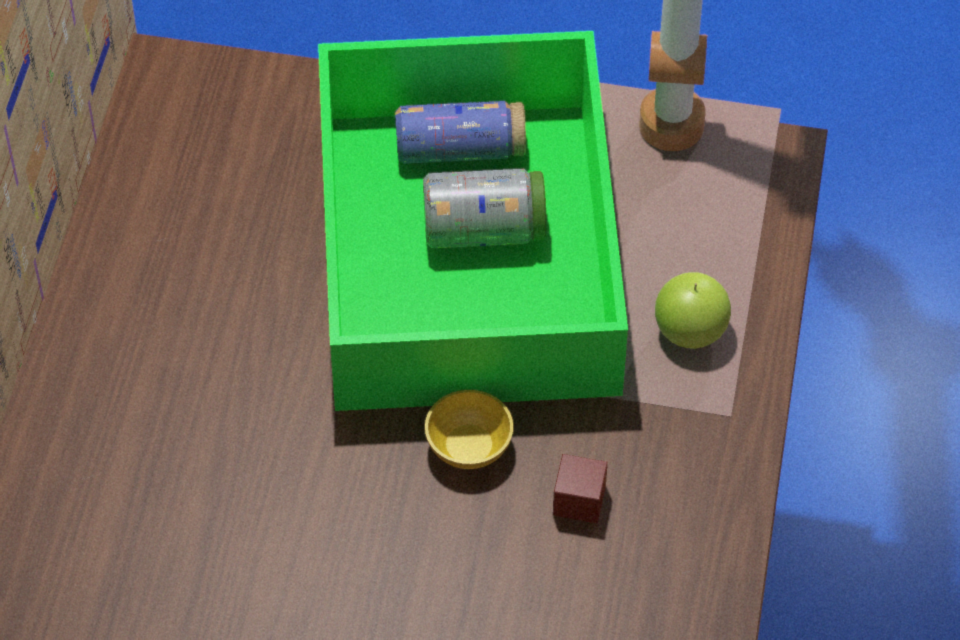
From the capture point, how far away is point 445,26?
4.129m

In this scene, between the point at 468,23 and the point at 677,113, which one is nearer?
the point at 677,113

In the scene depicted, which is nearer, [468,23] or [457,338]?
[457,338]

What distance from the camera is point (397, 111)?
9.826 ft

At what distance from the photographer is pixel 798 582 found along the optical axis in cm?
357.0

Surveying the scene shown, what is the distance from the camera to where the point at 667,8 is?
2.886m

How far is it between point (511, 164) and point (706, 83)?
1.097 m

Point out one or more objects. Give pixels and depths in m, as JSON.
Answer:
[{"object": "jar", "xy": [484, 208], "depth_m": 2.898}]

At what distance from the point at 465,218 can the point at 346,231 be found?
0.149 m

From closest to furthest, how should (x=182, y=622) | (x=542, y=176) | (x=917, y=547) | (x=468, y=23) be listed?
(x=182, y=622) → (x=542, y=176) → (x=917, y=547) → (x=468, y=23)

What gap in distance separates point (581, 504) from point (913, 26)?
5.335 ft

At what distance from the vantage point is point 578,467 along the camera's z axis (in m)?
2.744

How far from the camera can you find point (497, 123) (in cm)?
298.1

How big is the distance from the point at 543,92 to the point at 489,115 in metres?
0.093

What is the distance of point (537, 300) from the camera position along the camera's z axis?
114.83 inches

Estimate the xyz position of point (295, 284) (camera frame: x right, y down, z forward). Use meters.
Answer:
(-0.198, -0.038, 2.933)

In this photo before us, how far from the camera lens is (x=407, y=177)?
3.014m

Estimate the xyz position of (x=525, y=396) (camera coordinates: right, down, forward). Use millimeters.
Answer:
(47, 80, 2839)
